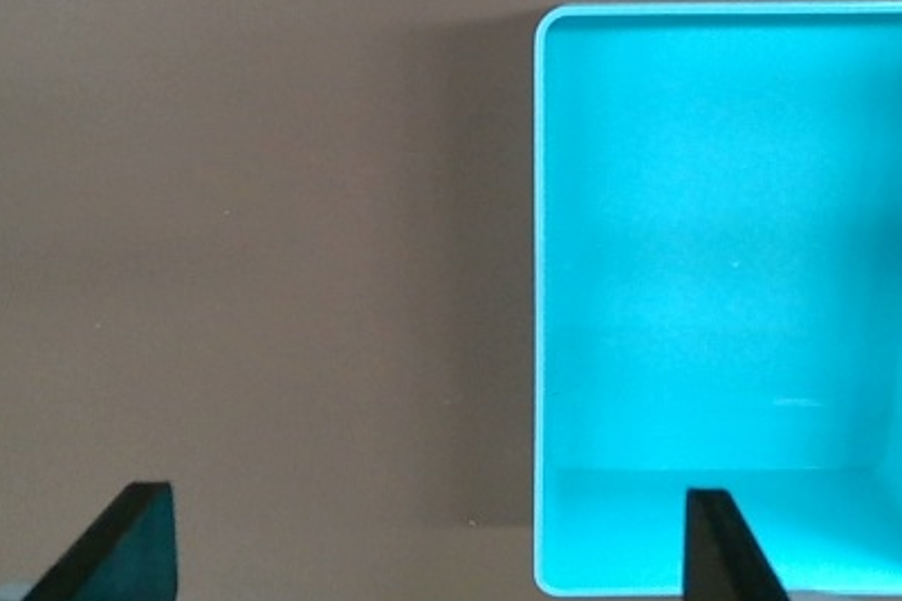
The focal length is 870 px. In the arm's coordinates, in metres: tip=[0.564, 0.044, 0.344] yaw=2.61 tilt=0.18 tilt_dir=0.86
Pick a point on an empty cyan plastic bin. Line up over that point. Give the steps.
Empty cyan plastic bin: pixel (779, 299)
Going straight down, the gripper lands at: (487, 121)
Error right in the picture ≈ 0.176 m
Error up in the picture ≈ -0.112 m
Picture right, in the arm's axes = (cos(yaw), sin(yaw)) = (cos(2.61), sin(2.61)) = (-0.862, 0.507)
Picture up, in the arm's axes = (-sin(yaw), cos(yaw)) = (-0.507, -0.862)
Move = error right × picture right + error up × picture up = 0.176 × (-0.862, 0.507) + (-0.112) × (-0.507, -0.862) = (-0.095, 0.186) m
Goal = tip + move = (0.564, 0.044) + (-0.095, 0.186) = (0.469, 0.230) m
Distance to move = √((-0.095)² + 0.186²) = 0.209 m
Lined up before moving (within 0.02 m)? 0.209 ≥ 0.02, so no
